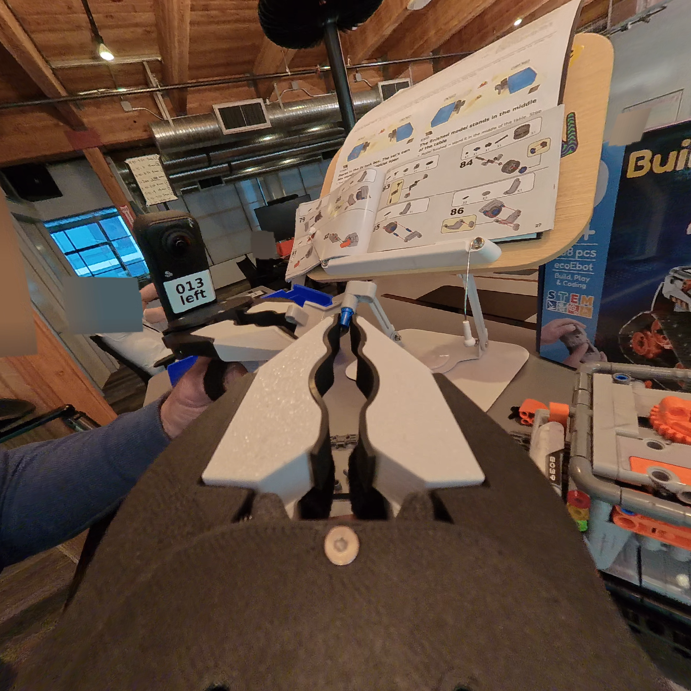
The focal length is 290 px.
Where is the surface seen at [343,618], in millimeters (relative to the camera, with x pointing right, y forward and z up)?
(0, 42, -39)

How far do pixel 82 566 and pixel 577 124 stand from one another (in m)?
0.59

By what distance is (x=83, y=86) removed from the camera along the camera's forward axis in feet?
11.20

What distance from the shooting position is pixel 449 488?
0.06 meters

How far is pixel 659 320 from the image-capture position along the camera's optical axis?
250 millimetres

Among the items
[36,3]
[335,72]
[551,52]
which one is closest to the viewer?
[551,52]

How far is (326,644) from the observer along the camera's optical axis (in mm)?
40

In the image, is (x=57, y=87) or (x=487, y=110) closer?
(x=487, y=110)

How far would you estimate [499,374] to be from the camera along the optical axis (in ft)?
1.19

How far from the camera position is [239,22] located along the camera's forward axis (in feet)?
10.42

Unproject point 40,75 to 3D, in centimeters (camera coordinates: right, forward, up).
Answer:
(-273.6, 260.1, 242.0)

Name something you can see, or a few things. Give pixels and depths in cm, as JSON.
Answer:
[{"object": "booklet", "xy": [448, 179], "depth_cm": 30.8}, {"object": "blue pin", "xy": [344, 317], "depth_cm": 13.4}, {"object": "grey angled beam", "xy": [358, 292], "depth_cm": 14.1}]

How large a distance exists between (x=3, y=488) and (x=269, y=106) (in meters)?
5.23

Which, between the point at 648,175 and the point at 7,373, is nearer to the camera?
the point at 648,175

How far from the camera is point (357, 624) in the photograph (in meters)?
0.04

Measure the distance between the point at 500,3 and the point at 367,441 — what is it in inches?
276.74

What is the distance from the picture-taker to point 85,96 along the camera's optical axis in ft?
9.88

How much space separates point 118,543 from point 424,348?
1.441 ft
